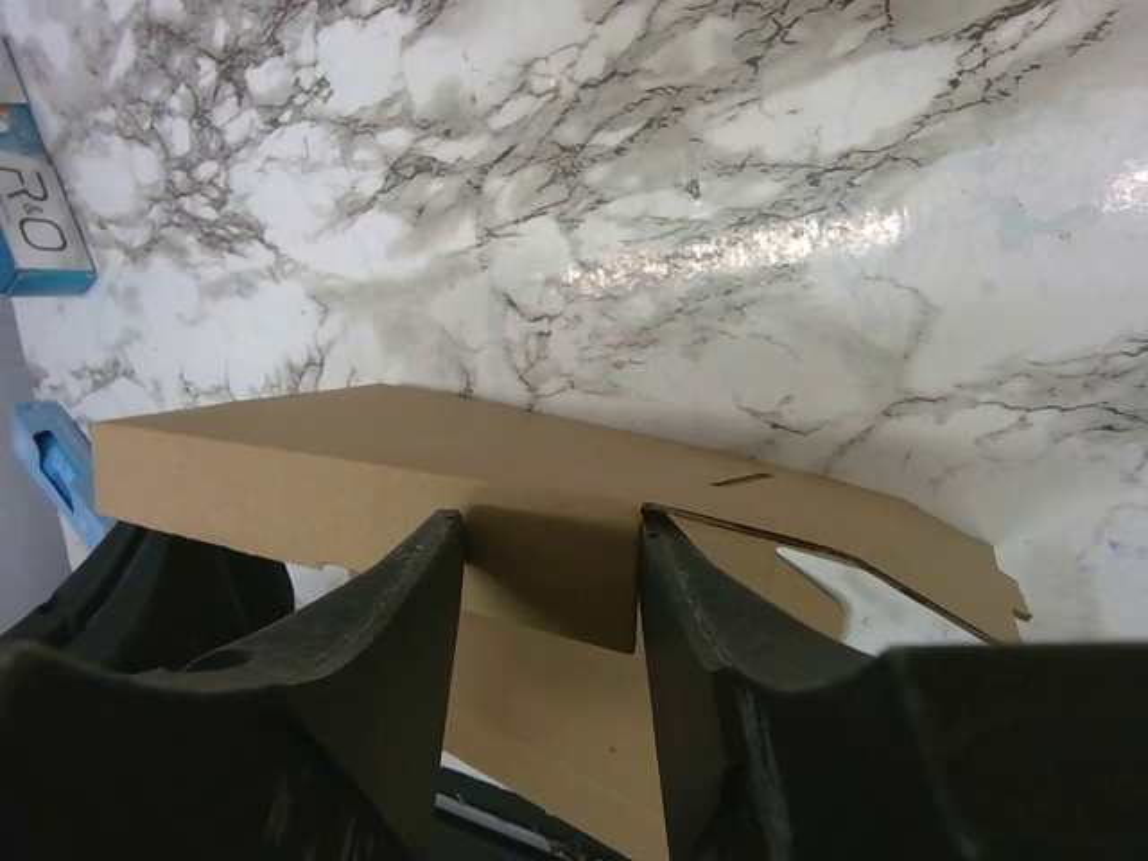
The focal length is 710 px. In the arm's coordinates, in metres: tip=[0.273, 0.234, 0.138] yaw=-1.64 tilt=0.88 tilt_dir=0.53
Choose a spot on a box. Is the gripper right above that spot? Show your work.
Box: at (313, 479)
Spot straight below the gripper: (550, 527)
Gap right in the picture ~ -0.065 m
Gap up in the picture ~ 0.004 m
Picture right, in the arm's axes = (cos(yaw), sin(yaw)) = (cos(-1.64), sin(-1.64)) = (-0.069, -0.998)
Picture up, in the arm's axes = (-sin(yaw), cos(yaw)) = (0.998, -0.069)
Move = gap right * picture right + gap up * picture up = -0.065 * (-0.069, -0.998) + 0.004 * (0.998, -0.069) = (0.008, 0.065) m
Goal = tip + move = (0.273, 0.234) + (0.008, 0.065) = (0.281, 0.299) m
Distance to move = sqrt(0.008**2 + 0.065**2) = 0.065 m
Lined up (within 0.02 m)? 0.065 >= 0.02, so no
